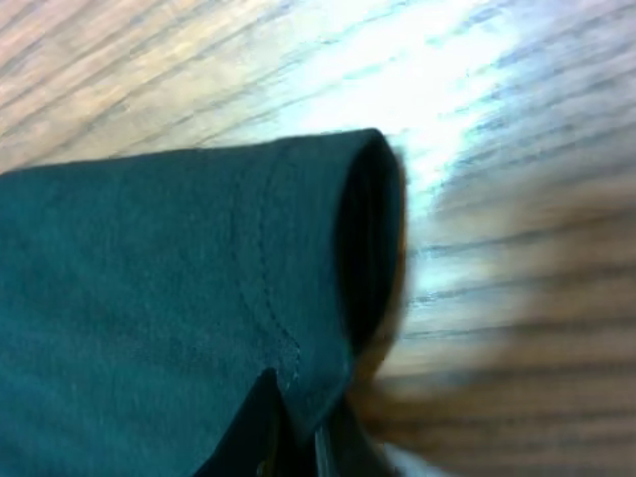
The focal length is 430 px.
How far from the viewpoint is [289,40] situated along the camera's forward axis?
9.5 centimetres

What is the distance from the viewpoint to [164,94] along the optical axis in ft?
0.349

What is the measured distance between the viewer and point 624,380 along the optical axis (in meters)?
0.081

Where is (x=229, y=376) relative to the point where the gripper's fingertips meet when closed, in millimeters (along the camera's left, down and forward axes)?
(16, -1, 8)

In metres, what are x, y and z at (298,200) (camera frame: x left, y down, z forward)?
(0.004, -0.008, 0.089)

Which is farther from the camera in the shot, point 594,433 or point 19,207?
point 19,207

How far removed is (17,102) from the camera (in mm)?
123

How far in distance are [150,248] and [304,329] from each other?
0.044 metres

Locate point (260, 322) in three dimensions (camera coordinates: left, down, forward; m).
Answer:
(0.013, 0.019, 0.096)

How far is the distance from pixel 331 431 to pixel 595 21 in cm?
8.3

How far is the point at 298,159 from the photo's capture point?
9.1 centimetres

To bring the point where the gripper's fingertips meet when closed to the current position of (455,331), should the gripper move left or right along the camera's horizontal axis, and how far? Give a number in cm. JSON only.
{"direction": "right", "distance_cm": 3.3}

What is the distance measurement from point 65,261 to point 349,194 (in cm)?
8.2

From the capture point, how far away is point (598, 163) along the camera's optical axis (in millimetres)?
79

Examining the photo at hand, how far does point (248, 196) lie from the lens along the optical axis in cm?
9.5

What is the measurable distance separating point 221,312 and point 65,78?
0.080 meters

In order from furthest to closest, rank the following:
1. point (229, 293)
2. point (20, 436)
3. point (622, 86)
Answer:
point (20, 436)
point (229, 293)
point (622, 86)

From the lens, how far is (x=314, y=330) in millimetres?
91

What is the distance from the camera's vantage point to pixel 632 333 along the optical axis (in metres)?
0.080

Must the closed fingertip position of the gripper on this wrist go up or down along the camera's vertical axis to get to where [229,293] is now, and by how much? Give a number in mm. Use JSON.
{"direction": "up", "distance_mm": 22}

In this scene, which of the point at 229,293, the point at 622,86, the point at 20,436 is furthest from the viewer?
the point at 20,436

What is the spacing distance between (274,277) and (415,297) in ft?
0.098

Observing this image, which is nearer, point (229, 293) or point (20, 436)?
point (229, 293)

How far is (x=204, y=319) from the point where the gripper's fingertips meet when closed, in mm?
28

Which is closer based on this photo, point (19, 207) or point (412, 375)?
point (412, 375)

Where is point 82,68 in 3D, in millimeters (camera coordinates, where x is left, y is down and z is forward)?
(65, -47, 114)
